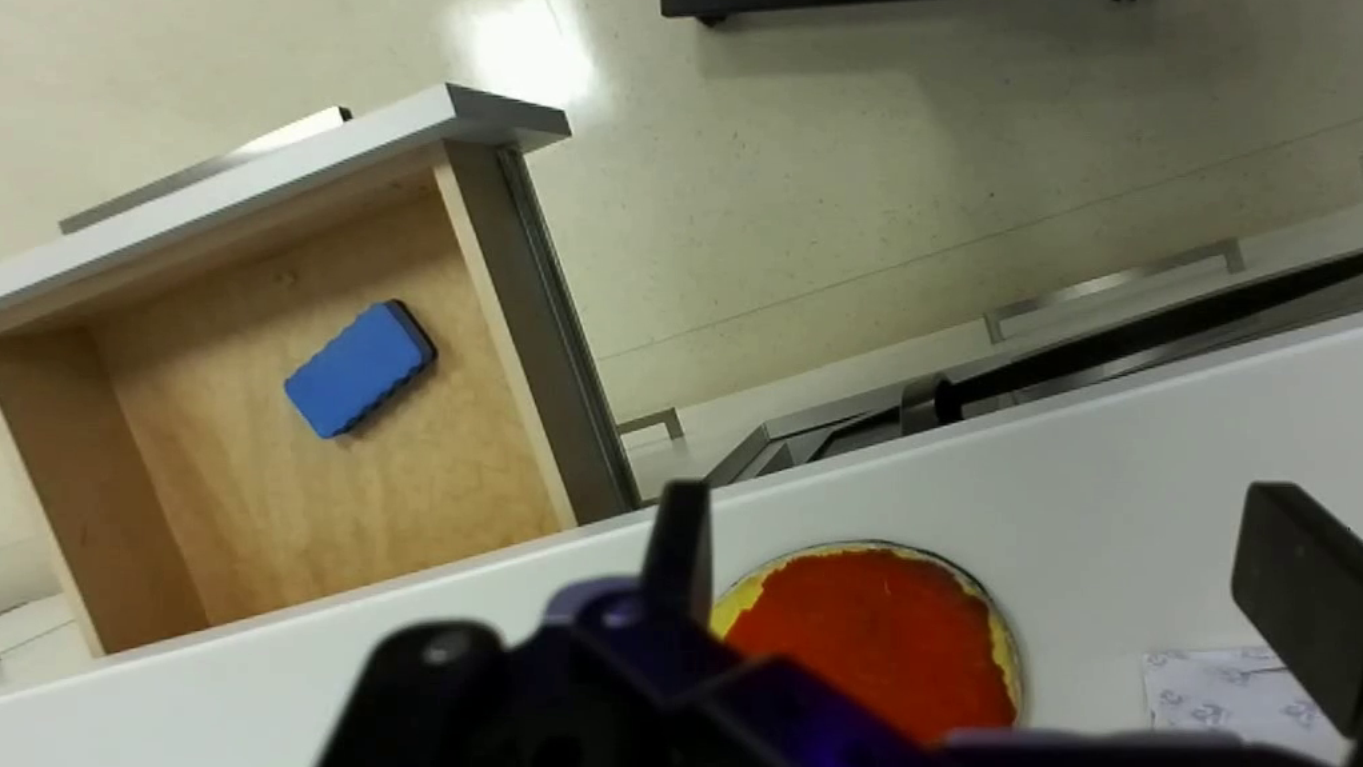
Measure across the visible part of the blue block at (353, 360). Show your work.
True size ≈ 5.6 cm
Edges: (334, 337), (384, 398)
Size in the image = sqrt((384 - 334)^2 + (398 - 337)^2) = 79 px
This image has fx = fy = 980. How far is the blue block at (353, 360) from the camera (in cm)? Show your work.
Distance = focal length * true size / size in the image = 980 * 5.6 / 79 = 69.5 cm
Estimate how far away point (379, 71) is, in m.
1.50
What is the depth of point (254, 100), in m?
1.54
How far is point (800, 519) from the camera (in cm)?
50.8
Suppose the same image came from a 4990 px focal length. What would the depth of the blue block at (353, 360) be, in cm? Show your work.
Distance = focal length * true size / size in the image = 4990 * 5.6 / 79 = 353.7 cm
